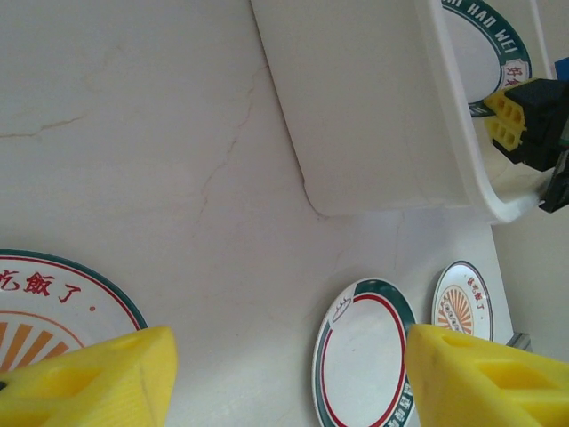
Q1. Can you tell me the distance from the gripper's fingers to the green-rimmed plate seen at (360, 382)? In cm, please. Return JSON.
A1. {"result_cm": 32.8}

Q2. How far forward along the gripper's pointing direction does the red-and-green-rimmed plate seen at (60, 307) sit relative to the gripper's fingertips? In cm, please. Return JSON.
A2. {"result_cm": 9.7}

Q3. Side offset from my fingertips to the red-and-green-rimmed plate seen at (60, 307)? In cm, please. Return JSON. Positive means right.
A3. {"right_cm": -14.1}

